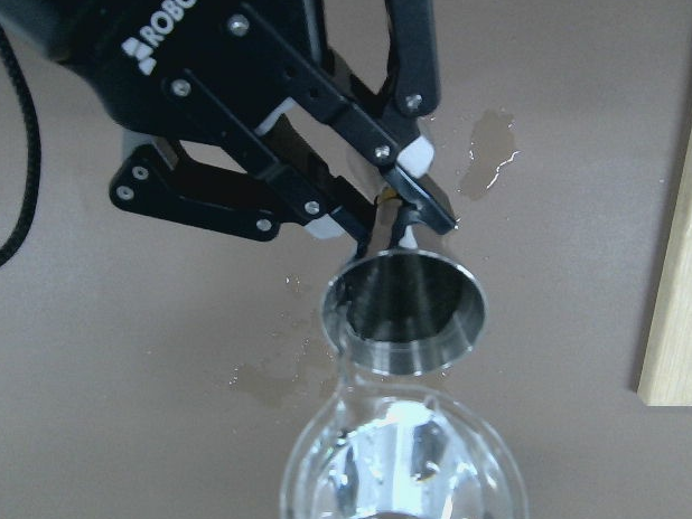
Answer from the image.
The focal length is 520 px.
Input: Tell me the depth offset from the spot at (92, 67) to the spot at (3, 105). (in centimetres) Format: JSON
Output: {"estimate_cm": 19.7}
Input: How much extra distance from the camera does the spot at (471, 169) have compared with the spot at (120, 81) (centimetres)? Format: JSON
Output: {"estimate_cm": 20.1}
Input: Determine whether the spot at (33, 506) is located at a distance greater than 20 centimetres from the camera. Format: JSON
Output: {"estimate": true}
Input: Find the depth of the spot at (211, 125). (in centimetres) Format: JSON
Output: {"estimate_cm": 16.1}
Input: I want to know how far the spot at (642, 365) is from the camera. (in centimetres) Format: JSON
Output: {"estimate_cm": 40.8}
